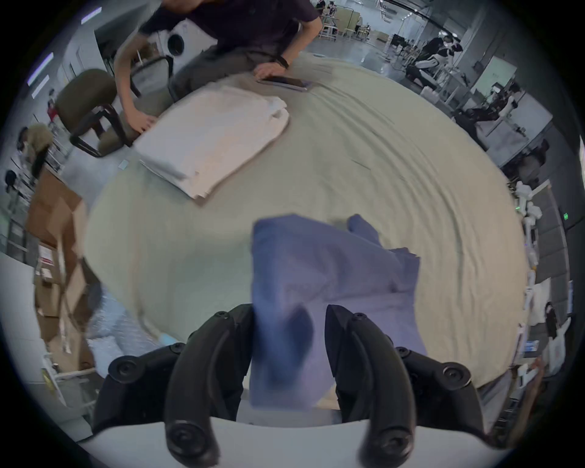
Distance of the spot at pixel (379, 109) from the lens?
356 mm
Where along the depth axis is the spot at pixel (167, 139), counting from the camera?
214 mm
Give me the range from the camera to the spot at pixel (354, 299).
183 mm
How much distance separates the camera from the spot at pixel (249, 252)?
214 mm
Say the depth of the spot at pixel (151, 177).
235 mm
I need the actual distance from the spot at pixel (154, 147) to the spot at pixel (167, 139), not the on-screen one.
28 mm
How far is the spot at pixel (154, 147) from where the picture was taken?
209 mm
